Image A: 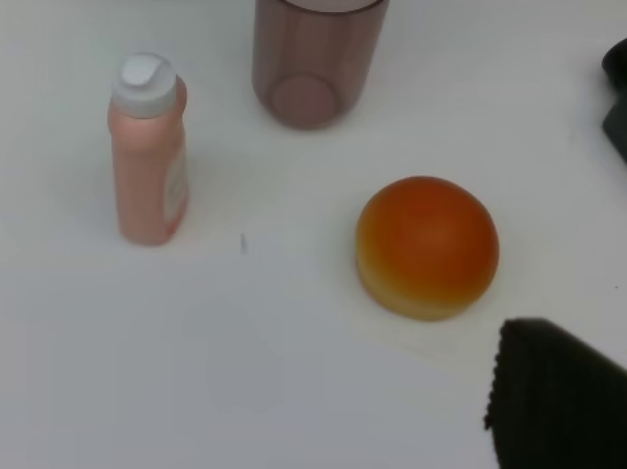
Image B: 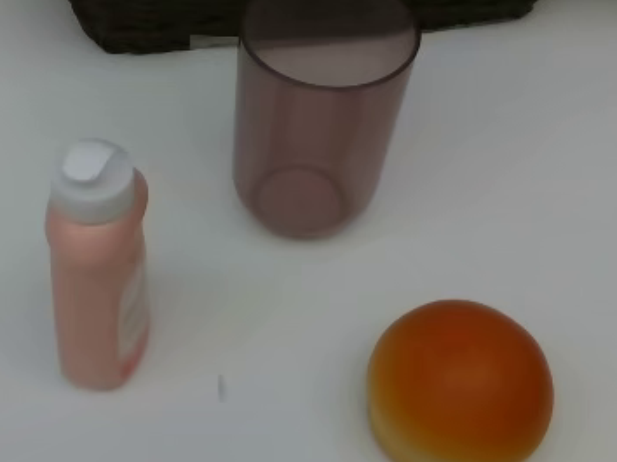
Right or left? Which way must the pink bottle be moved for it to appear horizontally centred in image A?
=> right
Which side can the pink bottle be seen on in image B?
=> left
